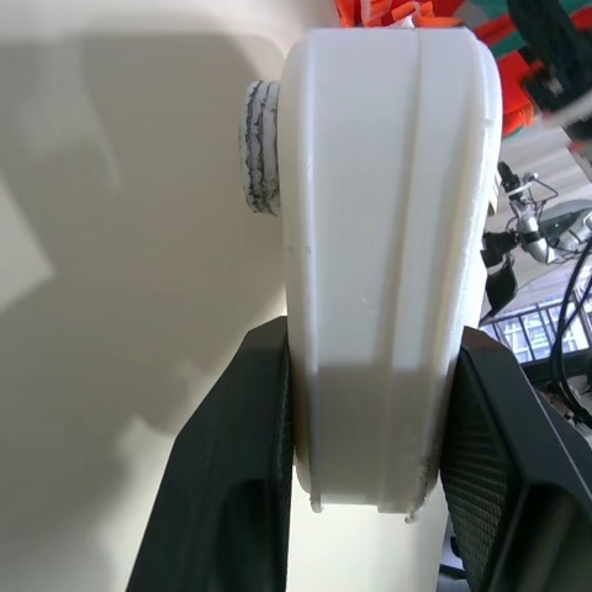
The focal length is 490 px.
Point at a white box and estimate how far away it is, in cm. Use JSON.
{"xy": [384, 247], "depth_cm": 6.4}
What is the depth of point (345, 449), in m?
0.075
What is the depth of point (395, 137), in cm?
6.3
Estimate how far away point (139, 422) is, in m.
0.100
